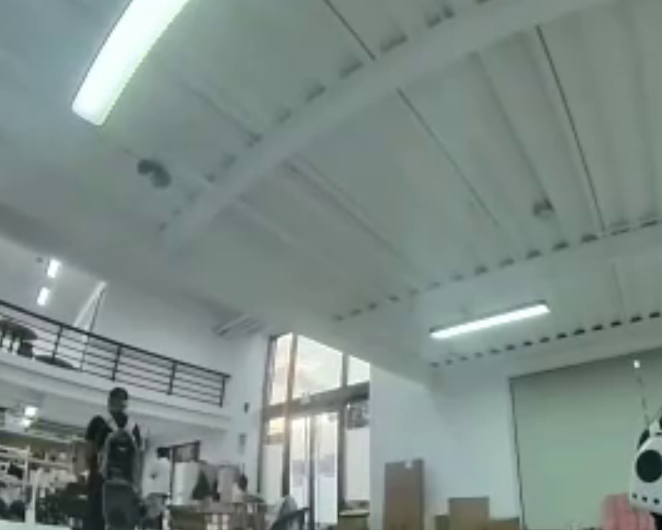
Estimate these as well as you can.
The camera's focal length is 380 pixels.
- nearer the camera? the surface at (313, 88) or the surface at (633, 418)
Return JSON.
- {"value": "surface at (313, 88)"}
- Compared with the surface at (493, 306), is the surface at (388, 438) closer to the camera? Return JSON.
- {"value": false}
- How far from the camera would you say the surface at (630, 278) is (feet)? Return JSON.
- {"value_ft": 9.1}
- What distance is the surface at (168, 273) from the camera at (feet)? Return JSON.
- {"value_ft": 10.4}
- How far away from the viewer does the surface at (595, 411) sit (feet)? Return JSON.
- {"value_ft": 11.0}
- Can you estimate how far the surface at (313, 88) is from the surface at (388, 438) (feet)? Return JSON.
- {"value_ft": 15.4}
